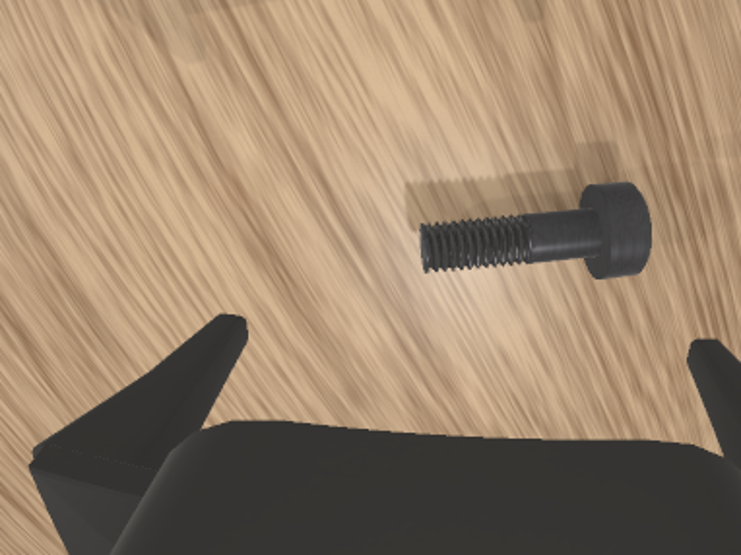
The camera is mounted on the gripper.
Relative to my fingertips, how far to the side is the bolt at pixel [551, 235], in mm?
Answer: right 23 mm
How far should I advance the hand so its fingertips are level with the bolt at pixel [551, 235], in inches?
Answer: 2.9 in
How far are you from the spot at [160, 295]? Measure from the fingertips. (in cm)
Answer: 13.1 cm
